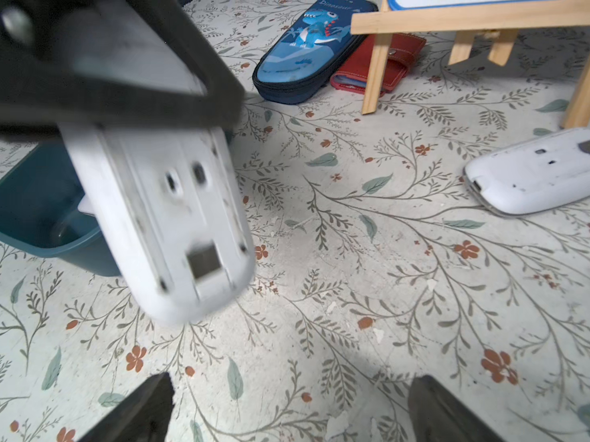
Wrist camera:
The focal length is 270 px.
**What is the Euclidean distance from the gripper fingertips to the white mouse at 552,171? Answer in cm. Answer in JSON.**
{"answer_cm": 23.4}

